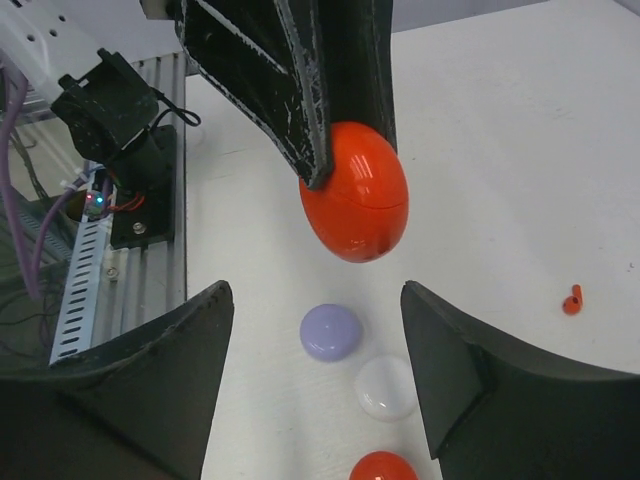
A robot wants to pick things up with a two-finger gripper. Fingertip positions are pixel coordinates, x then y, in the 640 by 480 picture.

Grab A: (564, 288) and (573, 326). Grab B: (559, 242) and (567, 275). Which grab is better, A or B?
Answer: A

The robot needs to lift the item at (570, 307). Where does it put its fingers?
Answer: [[569, 289], [576, 325]]

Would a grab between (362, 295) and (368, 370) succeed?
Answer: No

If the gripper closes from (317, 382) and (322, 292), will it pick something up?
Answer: Yes

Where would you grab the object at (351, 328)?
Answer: [[298, 318], [364, 351]]

